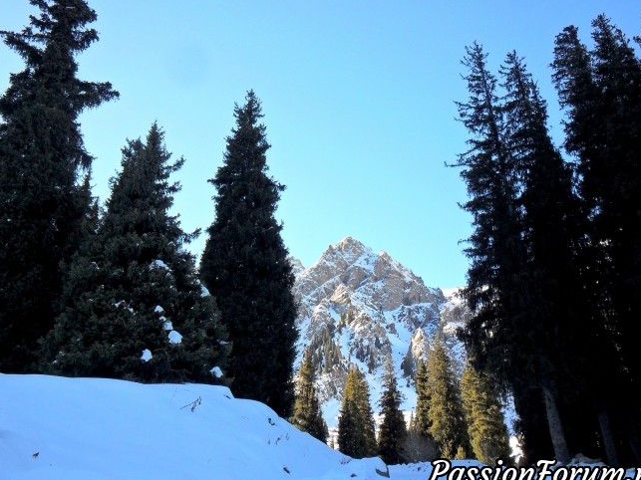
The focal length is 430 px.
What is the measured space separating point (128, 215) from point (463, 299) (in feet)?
44.7

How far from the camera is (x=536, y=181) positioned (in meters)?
18.5

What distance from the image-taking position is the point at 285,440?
7.66 m

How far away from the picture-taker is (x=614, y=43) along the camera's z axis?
18371mm

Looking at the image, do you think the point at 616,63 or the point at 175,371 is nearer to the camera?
the point at 175,371

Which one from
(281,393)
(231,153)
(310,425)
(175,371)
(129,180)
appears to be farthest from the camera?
(310,425)

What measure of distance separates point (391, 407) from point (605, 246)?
30501 mm

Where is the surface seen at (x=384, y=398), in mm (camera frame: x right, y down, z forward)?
(6404, 15925, 43028)

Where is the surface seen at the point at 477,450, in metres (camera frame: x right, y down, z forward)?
(13.68, 18.41, 37.41)

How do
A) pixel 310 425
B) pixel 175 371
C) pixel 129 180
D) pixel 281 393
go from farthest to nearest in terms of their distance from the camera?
1. pixel 310 425
2. pixel 281 393
3. pixel 129 180
4. pixel 175 371

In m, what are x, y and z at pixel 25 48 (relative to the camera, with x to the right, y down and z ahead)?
(-10.98, -7.15, 16.08)

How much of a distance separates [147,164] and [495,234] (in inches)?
524

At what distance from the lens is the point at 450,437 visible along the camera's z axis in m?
40.7

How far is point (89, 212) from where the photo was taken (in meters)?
14.9

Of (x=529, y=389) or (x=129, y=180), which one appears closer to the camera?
(x=129, y=180)

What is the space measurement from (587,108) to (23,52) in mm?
23179

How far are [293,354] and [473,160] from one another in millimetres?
11398

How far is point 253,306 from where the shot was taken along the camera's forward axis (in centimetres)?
1632

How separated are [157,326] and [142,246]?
2.41 meters

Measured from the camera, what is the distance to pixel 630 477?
33.1ft

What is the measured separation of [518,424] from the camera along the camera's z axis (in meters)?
22.8

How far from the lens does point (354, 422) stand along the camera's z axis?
4566cm

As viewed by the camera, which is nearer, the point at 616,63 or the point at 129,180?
the point at 129,180
